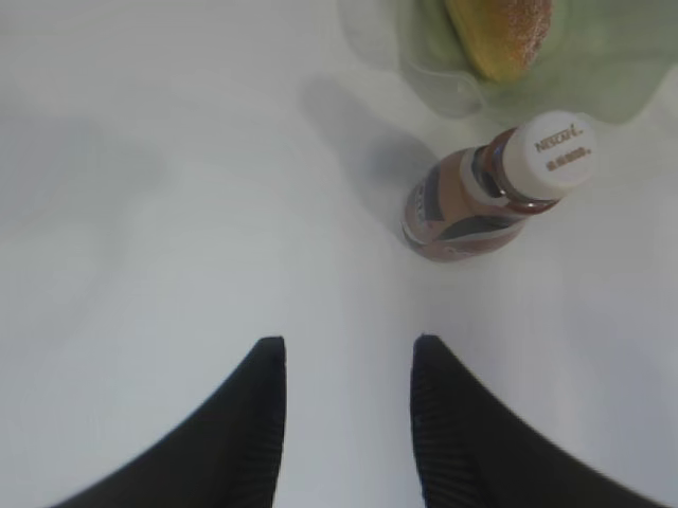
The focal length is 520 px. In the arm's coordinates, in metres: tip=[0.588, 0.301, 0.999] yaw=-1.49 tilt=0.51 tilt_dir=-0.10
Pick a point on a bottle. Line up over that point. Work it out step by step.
Bottle: at (474, 201)
Spot straight below the gripper: (308, 331)
Offset right in the picture ≈ 0.072 m
Offset up in the picture ≈ 0.065 m
Picture right, in the arm's axes = (cos(yaw), sin(yaw)) = (cos(-1.49), sin(-1.49)) = (0.081, -0.997)
Picture up, in the arm's axes = (-sin(yaw), cos(yaw)) = (0.997, 0.081)
Move = offset right · picture right + offset up · picture up = 0.072 · (0.081, -0.997) + 0.065 · (0.997, 0.081) = (0.071, -0.067) m
New position = tip + move = (0.588, 0.301) + (0.071, -0.067) = (0.659, 0.234) m
Distance to move = √(0.071² + (-0.067)²) = 0.098 m
Lined up before the move (within 0.02 m)? 0.098 ≥ 0.02, so no
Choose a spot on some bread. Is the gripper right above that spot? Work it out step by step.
Bread: at (502, 32)
Spot straight below the gripper: (308, 331)
Offset right in the picture ≈ 0.114 m
Offset up in the picture ≈ 0.184 m
Picture right, in the arm's axes = (cos(yaw), sin(yaw)) = (cos(-1.49), sin(-1.49)) = (0.081, -0.997)
Picture up, in the arm's axes = (-sin(yaw), cos(yaw)) = (0.997, 0.081)
Move = offset right · picture right + offset up · picture up = 0.114 · (0.081, -0.997) + 0.184 · (0.997, 0.081) = (0.193, -0.099) m
New position = tip + move = (0.588, 0.301) + (0.193, -0.099) = (0.781, 0.202) m
Distance to move = √(0.193² + (-0.099)²) = 0.217 m
Lined up (within 0.02 m)? 0.217 ≥ 0.02, so no
